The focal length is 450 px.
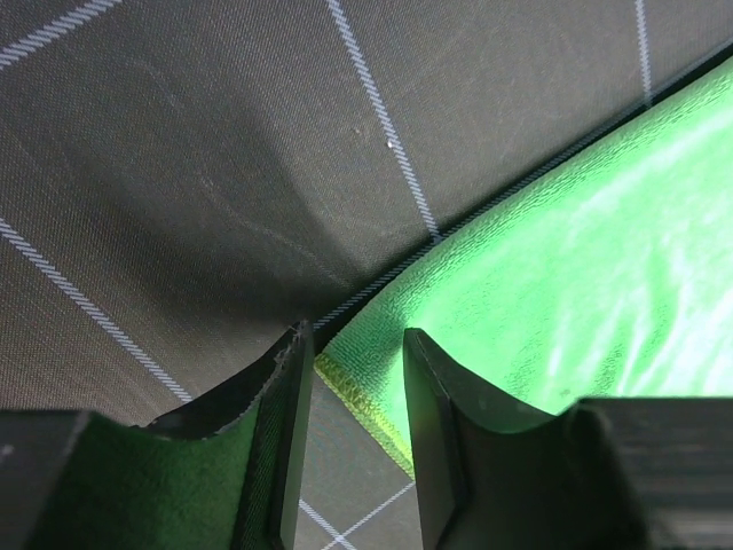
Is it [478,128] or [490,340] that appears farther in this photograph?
[490,340]

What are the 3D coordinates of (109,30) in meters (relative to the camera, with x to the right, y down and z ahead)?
(-0.061, -0.058, 0.105)

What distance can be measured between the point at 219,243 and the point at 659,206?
0.18 m

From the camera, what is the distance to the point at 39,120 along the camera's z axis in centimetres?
10.7

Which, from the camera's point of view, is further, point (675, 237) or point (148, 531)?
point (675, 237)

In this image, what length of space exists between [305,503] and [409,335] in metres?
0.11

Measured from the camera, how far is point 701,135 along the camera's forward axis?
184 millimetres

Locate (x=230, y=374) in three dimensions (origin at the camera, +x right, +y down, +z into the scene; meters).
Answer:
(-0.047, 0.033, 0.155)

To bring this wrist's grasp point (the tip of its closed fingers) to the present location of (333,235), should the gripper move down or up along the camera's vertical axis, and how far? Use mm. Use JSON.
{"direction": "up", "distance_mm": 32}

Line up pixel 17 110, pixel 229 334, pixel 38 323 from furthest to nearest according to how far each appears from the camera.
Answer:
pixel 229 334, pixel 38 323, pixel 17 110

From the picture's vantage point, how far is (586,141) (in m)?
0.17

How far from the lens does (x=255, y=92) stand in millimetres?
122

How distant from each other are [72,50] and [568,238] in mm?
171

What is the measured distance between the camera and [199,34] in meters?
0.11

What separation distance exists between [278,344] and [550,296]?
12.2 cm

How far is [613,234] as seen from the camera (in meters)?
0.19

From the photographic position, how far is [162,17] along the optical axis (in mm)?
108

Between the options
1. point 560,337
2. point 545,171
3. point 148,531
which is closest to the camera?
point 148,531

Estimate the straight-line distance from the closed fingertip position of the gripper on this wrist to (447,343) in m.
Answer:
0.04

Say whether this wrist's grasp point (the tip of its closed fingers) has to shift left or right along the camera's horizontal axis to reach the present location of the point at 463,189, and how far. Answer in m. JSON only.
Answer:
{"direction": "right", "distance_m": 0.038}

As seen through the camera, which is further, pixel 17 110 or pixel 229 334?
pixel 229 334

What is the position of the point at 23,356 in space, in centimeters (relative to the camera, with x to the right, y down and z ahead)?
(-9.8, 2.3, 12.7)

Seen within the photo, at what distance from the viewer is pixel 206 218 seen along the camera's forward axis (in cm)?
13.1

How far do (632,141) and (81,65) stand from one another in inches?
7.16

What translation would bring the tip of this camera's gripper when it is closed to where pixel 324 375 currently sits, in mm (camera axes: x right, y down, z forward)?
(-12, 17, 14)

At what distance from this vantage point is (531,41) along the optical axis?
5.82 inches

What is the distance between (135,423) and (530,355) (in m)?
0.16
